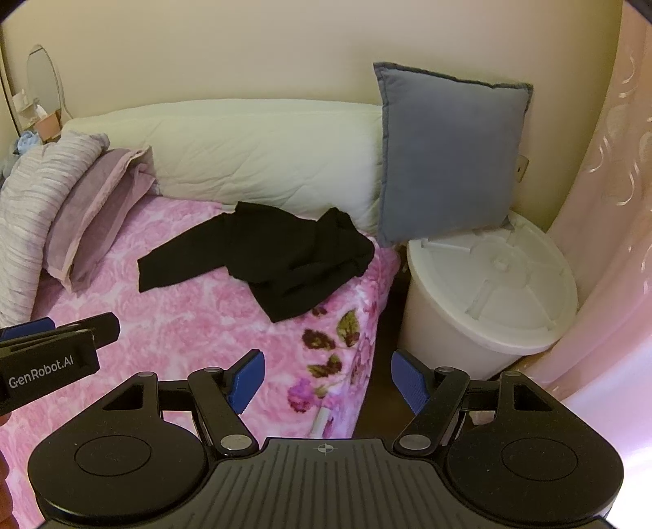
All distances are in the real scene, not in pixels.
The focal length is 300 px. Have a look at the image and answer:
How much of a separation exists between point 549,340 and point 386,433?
2.129 ft

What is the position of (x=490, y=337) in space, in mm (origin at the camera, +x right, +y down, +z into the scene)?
(339, 109, 553)

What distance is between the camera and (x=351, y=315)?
610mm

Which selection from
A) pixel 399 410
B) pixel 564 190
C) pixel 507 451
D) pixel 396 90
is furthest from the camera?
pixel 399 410

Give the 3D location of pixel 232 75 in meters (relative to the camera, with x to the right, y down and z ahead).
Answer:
(-0.275, -0.628, 0.744)

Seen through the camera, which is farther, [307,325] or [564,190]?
[564,190]

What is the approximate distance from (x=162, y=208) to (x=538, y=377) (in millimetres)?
1158

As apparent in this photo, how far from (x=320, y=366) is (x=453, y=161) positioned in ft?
1.699

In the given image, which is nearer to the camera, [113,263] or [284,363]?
[284,363]

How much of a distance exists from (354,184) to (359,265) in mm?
204

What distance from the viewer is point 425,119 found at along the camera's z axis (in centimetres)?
54.9

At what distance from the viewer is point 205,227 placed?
776 mm

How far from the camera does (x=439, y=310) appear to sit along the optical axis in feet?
1.992

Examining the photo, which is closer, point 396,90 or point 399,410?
point 396,90

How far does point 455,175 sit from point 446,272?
8.88 inches

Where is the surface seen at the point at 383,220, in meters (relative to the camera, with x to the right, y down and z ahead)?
(0.140, -0.148, 0.706)

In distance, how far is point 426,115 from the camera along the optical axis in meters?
0.543

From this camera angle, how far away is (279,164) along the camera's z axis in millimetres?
717

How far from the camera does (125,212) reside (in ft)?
2.620

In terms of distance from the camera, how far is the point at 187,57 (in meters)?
0.711

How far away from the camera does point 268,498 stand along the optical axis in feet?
0.141

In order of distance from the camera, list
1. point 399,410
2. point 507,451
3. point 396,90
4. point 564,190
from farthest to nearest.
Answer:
point 399,410 > point 564,190 > point 396,90 > point 507,451

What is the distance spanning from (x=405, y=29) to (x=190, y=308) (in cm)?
84.8
